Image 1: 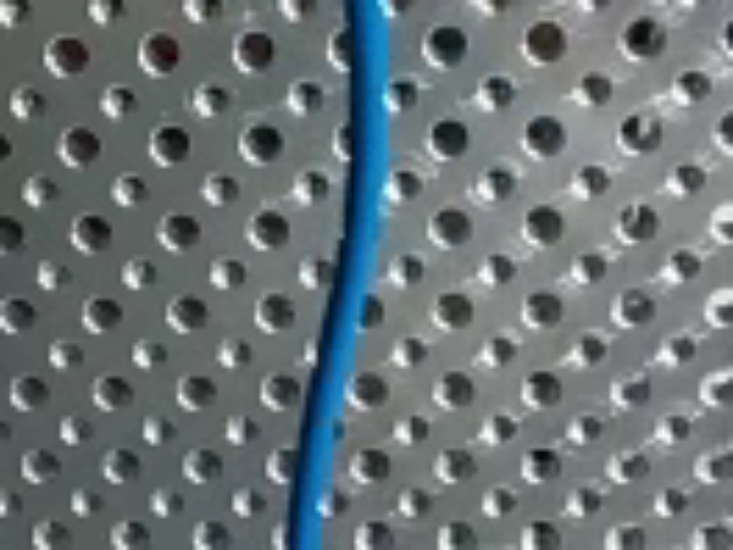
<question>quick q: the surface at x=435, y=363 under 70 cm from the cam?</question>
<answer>yes</answer>
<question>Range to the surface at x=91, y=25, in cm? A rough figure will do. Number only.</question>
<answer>35</answer>
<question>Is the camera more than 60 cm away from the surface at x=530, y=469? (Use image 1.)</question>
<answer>no</answer>
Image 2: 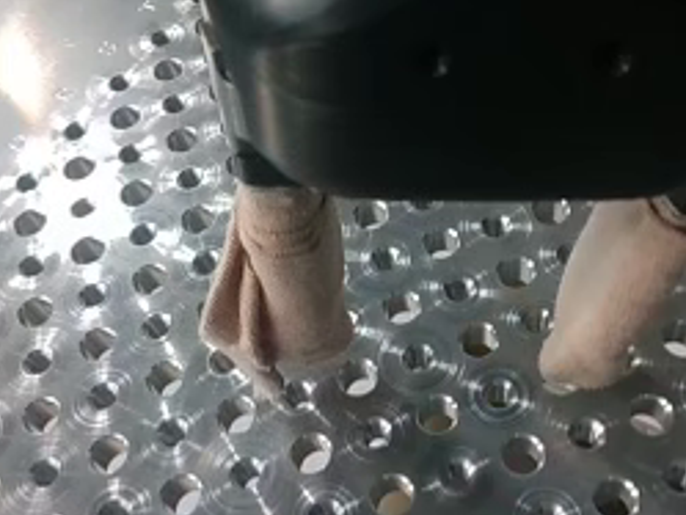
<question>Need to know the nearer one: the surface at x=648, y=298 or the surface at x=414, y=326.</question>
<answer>surface at x=648, y=298</answer>
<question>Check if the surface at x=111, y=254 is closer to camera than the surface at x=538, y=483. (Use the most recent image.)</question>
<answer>no</answer>
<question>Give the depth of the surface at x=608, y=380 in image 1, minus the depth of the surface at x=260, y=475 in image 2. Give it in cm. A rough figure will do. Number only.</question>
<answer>20</answer>
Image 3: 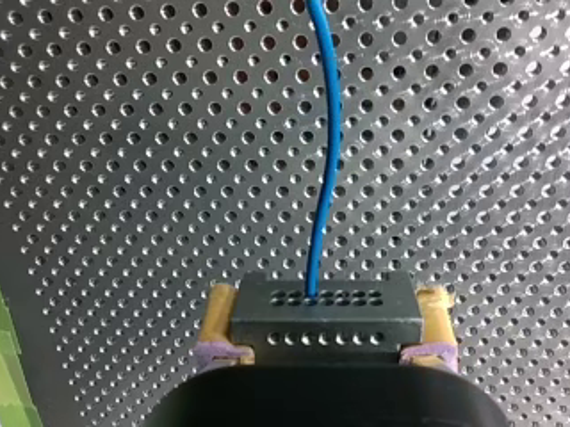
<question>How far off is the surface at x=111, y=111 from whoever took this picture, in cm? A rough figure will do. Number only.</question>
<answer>37</answer>
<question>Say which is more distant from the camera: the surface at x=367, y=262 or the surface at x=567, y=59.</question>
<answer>surface at x=367, y=262</answer>
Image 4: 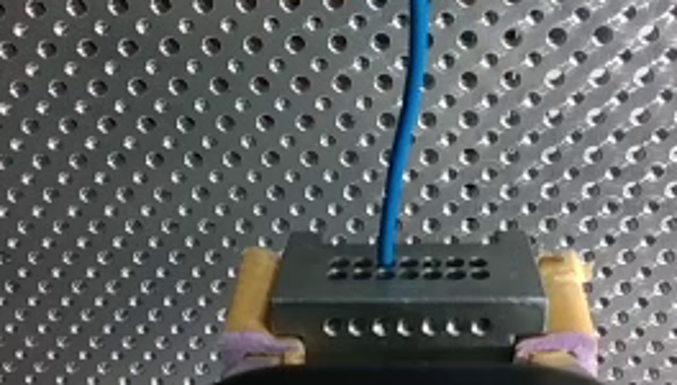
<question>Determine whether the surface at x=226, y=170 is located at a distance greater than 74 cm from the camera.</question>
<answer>no</answer>
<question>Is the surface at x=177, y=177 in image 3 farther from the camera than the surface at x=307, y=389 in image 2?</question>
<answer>yes</answer>
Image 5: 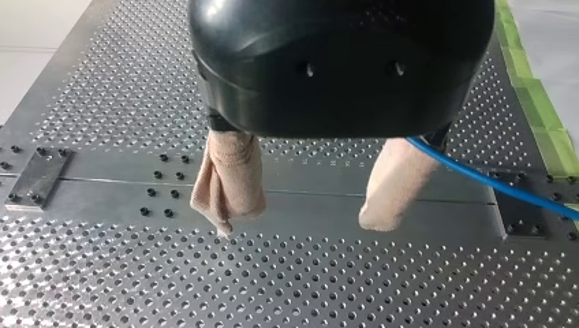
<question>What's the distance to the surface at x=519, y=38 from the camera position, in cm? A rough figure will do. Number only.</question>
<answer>77</answer>
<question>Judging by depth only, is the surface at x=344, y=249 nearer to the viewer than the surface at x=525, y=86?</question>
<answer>yes</answer>
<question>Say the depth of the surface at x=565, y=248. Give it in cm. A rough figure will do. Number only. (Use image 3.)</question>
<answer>36</answer>
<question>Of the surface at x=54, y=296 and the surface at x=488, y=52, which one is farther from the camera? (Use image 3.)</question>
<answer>surface at x=54, y=296</answer>
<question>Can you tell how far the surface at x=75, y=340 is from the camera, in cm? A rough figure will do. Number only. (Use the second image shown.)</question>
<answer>21</answer>
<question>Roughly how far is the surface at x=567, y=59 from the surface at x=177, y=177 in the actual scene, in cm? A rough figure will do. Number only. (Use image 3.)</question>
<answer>26</answer>
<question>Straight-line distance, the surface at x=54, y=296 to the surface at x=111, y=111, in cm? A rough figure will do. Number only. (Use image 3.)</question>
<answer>18</answer>
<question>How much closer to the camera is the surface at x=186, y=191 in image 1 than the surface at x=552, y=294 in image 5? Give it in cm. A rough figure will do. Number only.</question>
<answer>9</answer>
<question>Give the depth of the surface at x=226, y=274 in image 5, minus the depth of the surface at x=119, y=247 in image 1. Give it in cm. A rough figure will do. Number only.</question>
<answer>10</answer>
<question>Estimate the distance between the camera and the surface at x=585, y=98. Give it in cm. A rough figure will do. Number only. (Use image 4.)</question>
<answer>35</answer>
